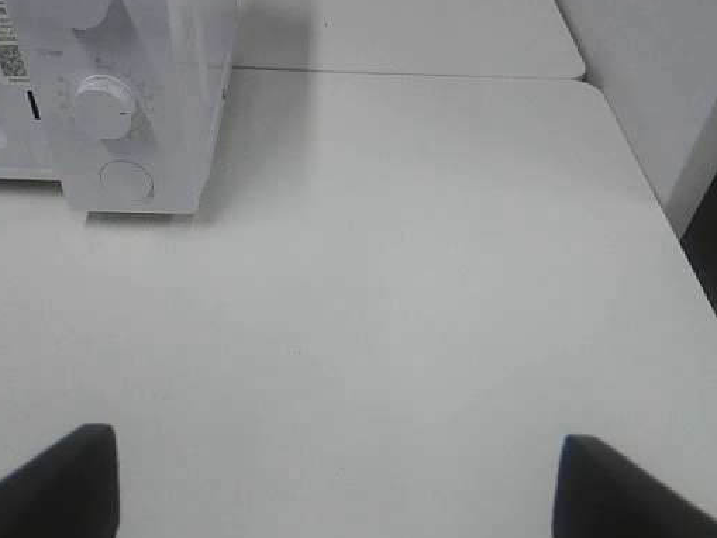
For the dial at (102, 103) to be centred across the width of the image, it must move to the right.
Keeping the gripper fixed, to line up with it the round button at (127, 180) would have to be pushed in this view to the right.
the way the microwave at (80, 85) has to move sideways to be horizontally centred in the shot: right.
